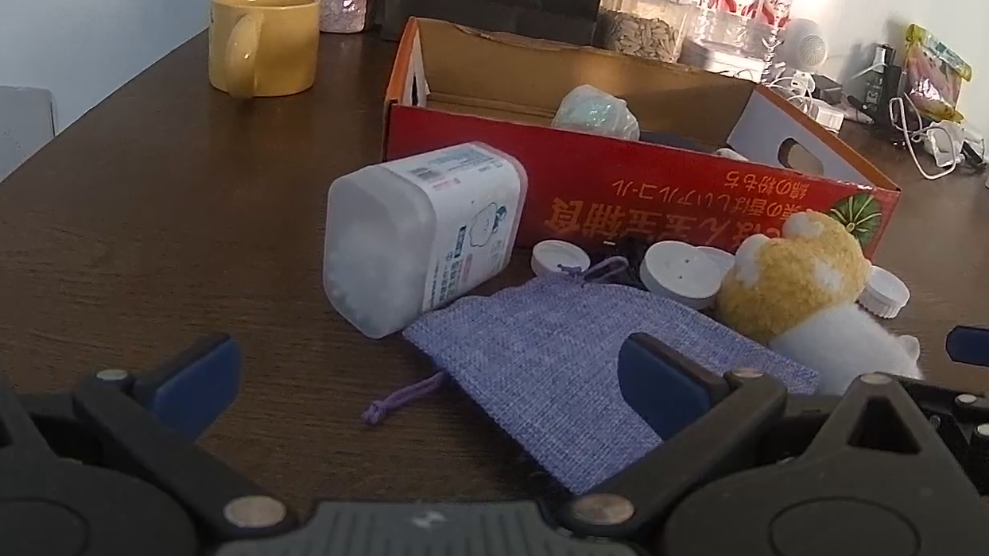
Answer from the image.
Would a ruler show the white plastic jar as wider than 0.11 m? No.
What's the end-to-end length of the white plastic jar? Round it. Along its longest axis, the white plastic jar measures 0.09 m.
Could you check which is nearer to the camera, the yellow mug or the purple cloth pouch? Between the yellow mug and the purple cloth pouch, the lens is nearest to the purple cloth pouch.
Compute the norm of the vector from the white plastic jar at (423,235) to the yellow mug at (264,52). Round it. The yellow mug lies at a distance from the white plastic jar of about 0.29 m.
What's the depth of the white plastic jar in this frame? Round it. In camera coordinates, the white plastic jar has a depth of 0.22 m.
